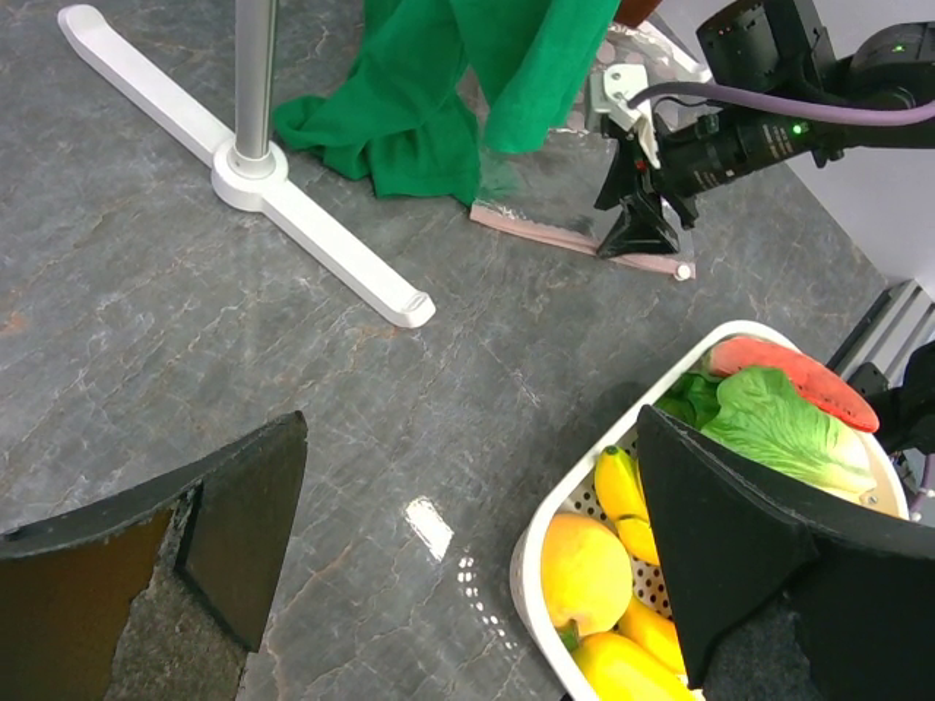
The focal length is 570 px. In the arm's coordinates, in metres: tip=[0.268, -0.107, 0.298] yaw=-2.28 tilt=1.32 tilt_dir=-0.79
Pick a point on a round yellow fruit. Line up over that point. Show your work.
Round yellow fruit: pixel (586, 562)
Where the gripper would land: (342, 542)
Error right in the picture ~ 0.155 m
Error up in the picture ~ -0.015 m
Picture right, in the arm's axes = (cos(yaw), sin(yaw)) = (cos(-2.28), sin(-2.28)) = (-0.651, -0.759)
Picture up, in the arm's axes = (-sin(yaw), cos(yaw)) = (0.759, -0.651)
Move = error right * picture right + error up * picture up = 0.155 * (-0.651, -0.759) + (-0.015) * (0.759, -0.651) = (-0.112, -0.108) m
Target = tip + move = (0.268, -0.107) + (-0.112, -0.108) = (0.156, -0.215) m
Length of the move = sqrt((-0.112)**2 + (-0.108)**2) = 0.156 m
Lined up already (within 0.02 m)? 0.156 >= 0.02, so no
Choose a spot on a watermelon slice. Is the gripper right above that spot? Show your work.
Watermelon slice: pixel (815, 383)
Where the gripper would land: (342, 542)
Error right in the picture ~ 0.365 m
Error up in the picture ~ 0.129 m
Picture right, in the arm's axes = (cos(yaw), sin(yaw)) = (cos(-2.28), sin(-2.28)) = (-0.651, -0.759)
Picture up, in the arm's axes = (-sin(yaw), cos(yaw)) = (0.759, -0.651)
Move = error right * picture right + error up * picture up = 0.365 * (-0.651, -0.759) + 0.129 * (0.759, -0.651) = (-0.140, -0.361) m
Target = tip + move = (0.268, -0.107) + (-0.140, -0.361) = (0.128, -0.468) m
Length of the move = sqrt((-0.140)**2 + (-0.361)**2) = 0.387 m
Lined up (within 0.02 m)? 0.387 >= 0.02, so no
